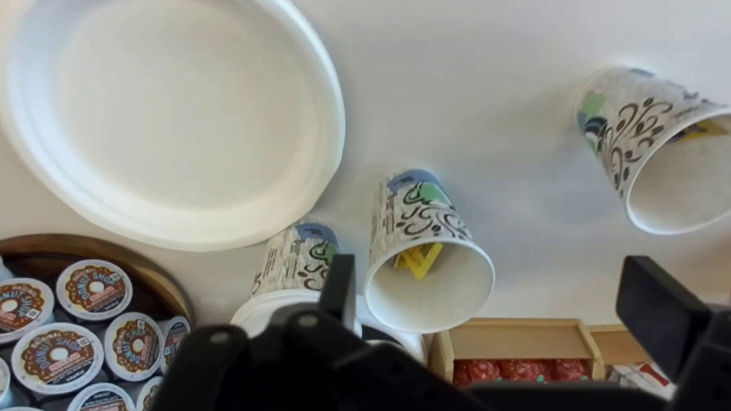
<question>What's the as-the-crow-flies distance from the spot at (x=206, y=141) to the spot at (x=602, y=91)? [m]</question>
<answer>0.291</answer>
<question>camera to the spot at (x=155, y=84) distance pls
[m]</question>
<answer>0.348</answer>
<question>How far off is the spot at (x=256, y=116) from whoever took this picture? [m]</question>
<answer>0.365</answer>
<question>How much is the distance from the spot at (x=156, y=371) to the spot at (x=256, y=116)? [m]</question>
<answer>0.216</answer>
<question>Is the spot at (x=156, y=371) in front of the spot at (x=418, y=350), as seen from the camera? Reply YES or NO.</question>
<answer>YES</answer>
